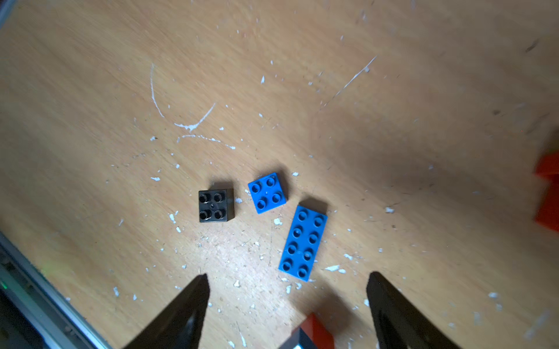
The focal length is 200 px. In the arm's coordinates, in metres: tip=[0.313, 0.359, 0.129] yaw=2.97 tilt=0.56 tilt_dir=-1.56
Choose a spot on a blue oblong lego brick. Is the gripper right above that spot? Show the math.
Blue oblong lego brick: pixel (303, 239)
Spot straight below the gripper: (295, 237)
Gap right in the picture: about 0.007 m
Gap up in the picture: about -0.002 m
Picture right, in the arm's axes = (cos(yaw), sin(yaw)) = (cos(2.97), sin(2.97)) = (-0.985, 0.171)
Picture up, in the arm's axes = (-sin(yaw), cos(yaw)) = (-0.171, -0.985)
Move = gap right * picture right + gap up * picture up = 0.007 * (-0.985, 0.171) + (-0.002) * (-0.171, -0.985) = (-0.007, 0.003) m
Target = tip + move = (0.313, 0.359) + (-0.007, 0.003) = (0.306, 0.362) m
Distance to move = sqrt((-0.007)^2 + 0.003^2) = 0.008 m
Lined up (within 0.02 m)? 0.008 < 0.02, so yes
